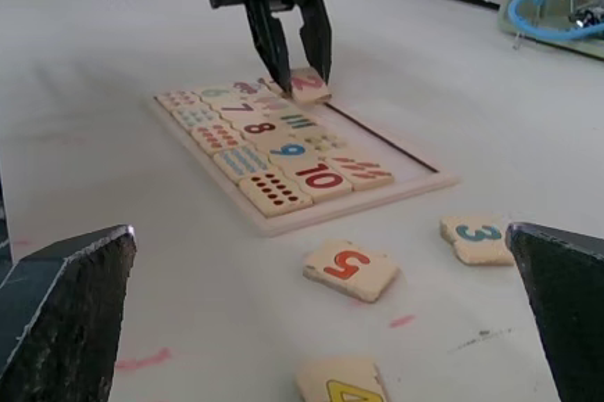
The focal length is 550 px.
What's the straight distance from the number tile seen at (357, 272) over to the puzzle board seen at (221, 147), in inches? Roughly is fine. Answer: 5
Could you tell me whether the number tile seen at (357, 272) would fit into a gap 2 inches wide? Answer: yes
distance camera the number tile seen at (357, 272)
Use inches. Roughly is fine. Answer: 9
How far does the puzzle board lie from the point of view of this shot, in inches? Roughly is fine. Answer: 13
